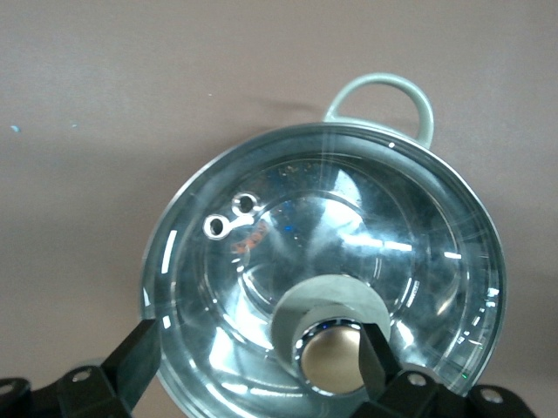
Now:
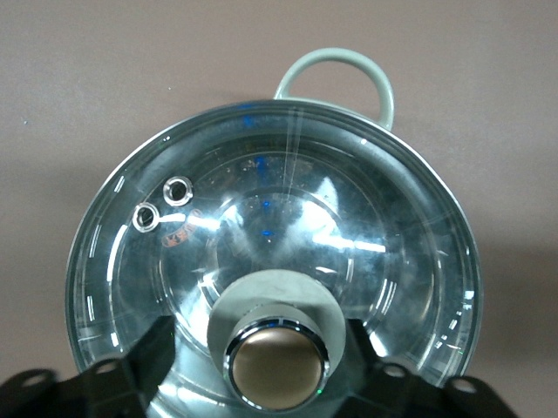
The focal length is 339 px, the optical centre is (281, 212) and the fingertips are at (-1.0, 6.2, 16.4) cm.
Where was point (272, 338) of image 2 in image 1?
[337, 334]
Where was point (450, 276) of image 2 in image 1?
[478, 277]
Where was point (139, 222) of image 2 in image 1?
[212, 231]
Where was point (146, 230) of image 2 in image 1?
[219, 238]
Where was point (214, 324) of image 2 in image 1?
[279, 322]
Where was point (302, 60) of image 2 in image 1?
[354, 84]
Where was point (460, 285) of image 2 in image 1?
[485, 284]
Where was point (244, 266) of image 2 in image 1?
[282, 264]
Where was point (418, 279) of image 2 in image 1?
[442, 276]
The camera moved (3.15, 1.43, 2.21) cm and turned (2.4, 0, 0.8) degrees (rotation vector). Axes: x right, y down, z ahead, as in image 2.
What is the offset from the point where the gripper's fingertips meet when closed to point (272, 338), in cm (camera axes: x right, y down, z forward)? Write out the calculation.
Same point in image 1: (337, 334)
Lens distortion: small
Corrected for the turn = (337, 334) rotated by (-2.4, 0, -0.8) degrees = (340, 349)
Disparity in x = 340 - 272 = 68 px
Pixels from centre = 340 - 281 = 59 px
Depth = (focal length · move right - pixels from centre · move ahead) / disparity = (339 · 3.15 - 59 · 2.21) / 68 = (1067.85 - 130.39) / 68 = 937.46 / 68 = 13.8 cm
Right of the camera = (x - centre x) · depth / focal length = (272 - 281) · 13.8 / 339 = -0.4 cm
Down from the camera = (y - centre y) · depth / focal length = (338 - 212) · 13.8 / 339 = 5.1 cm
From the fingertips = (right, down, depth) - fingertips = (-0.4, 5.1, 13.8) - (-1.0, 6.2, 16.4) = (0.6, -1.1, -2.6) cm
Between the fingers? maybe
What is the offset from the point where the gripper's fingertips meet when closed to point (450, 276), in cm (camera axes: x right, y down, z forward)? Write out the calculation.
Same point in image 1: (478, 277)
Lens distortion: small
Corrected for the turn = (478, 277) rotated by (-2.4, 0, -0.8) degrees = (481, 289)
Disparity in x = 481 - 450 = 31 px
Pixels from centre = 481 - 281 = 200 px
Depth = (focal length · move right - pixels from centre · move ahead) / disparity = (339 · 3.15 - 200 · 2.21) / 31 = (1067.85 - 442) / 31 = 625.85 / 31 = 20.2 cm
Right of the camera = (x - centre x) · depth / focal length = (450 - 281) · 20.2 / 339 = 10.1 cm
Down from the camera = (y - centre y) · depth / focal length = (276 - 212) · 20.2 / 339 = 3.8 cm
From the fingertips = (right, down, depth) - fingertips = (10.1, 3.8, 20.2) - (-1.0, 6.2, 16.4) = (11.1, -2.4, 3.8) cm
Between the fingers? no
